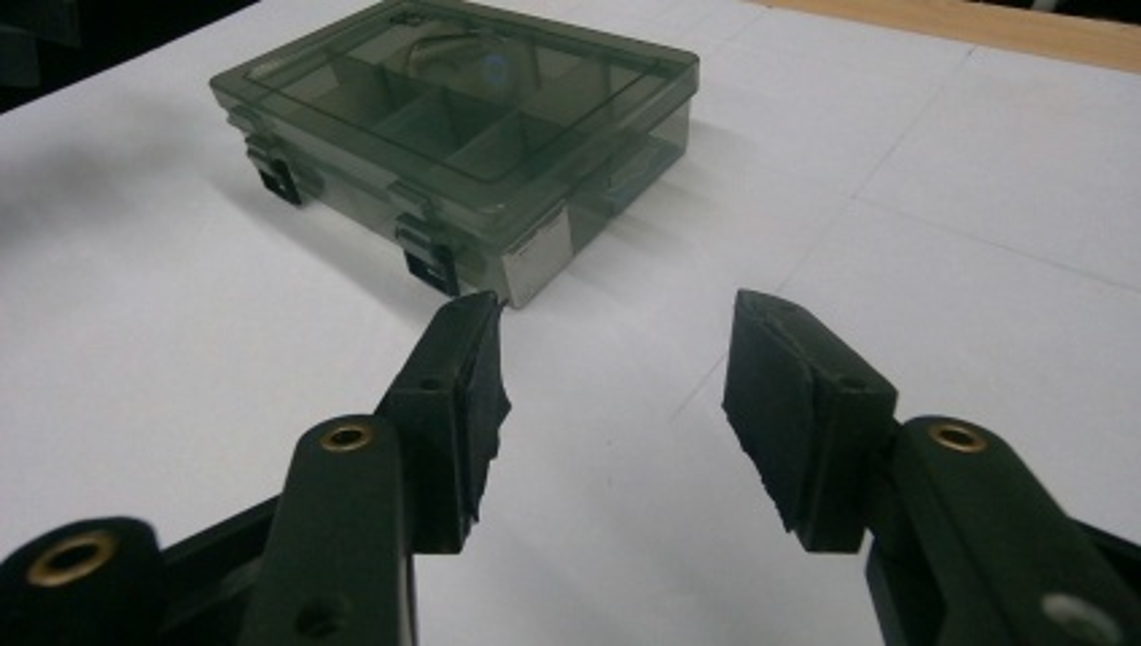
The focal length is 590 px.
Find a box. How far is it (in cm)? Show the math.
Pixel: (477, 125)
Endpoints: (214, 94), (642, 189)
Apparent span = sqrt((642 - 214)**2 + (189 - 94)**2) = 438 px
True span ~ 20.8 cm
Depth = focal length * true span / apparent span = 590 * 20.8 / 438 = 28.0 cm
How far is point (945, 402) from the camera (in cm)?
18.4
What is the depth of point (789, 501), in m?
0.08
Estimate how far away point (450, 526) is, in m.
0.08
